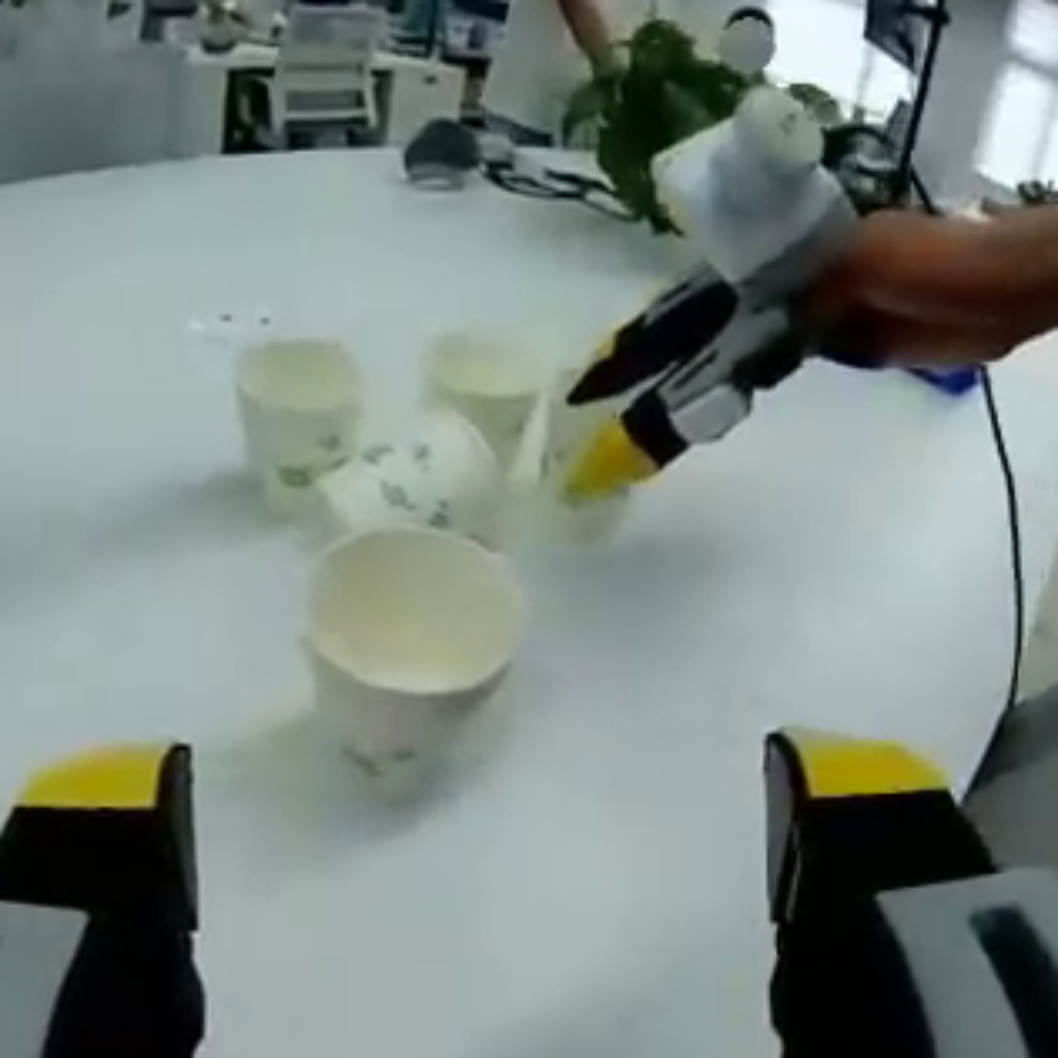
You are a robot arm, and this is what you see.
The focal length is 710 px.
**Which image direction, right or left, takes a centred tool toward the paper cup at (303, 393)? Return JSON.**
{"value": "left"}

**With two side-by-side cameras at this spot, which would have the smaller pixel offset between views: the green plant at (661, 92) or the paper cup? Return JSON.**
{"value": "the green plant"}

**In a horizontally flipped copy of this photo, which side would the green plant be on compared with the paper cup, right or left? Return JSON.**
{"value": "left"}

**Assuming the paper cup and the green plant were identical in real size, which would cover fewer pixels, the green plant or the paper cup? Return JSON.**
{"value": "the green plant"}

